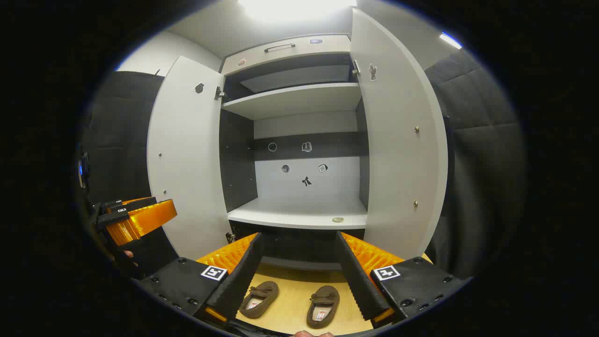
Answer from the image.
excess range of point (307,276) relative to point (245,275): 37.7cm
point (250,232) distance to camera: 60.2cm
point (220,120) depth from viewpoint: 45.5cm
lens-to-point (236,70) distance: 39.6cm
